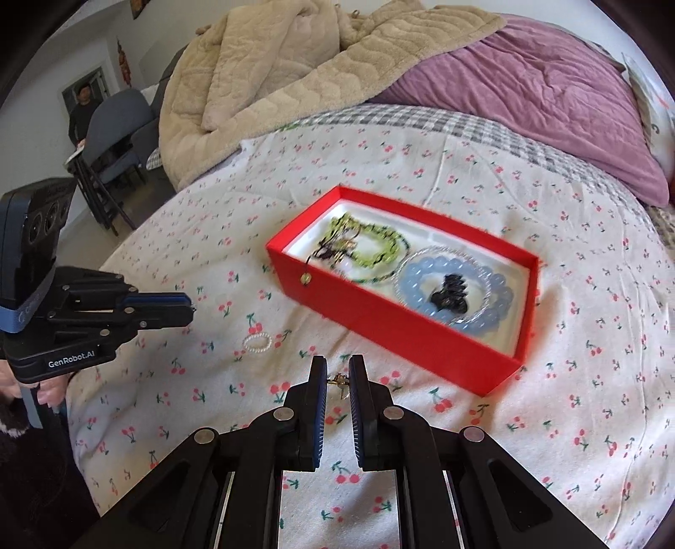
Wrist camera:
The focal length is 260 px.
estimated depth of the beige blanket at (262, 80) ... 0.508 meters
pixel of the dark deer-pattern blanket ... No dark deer-pattern blanket in view
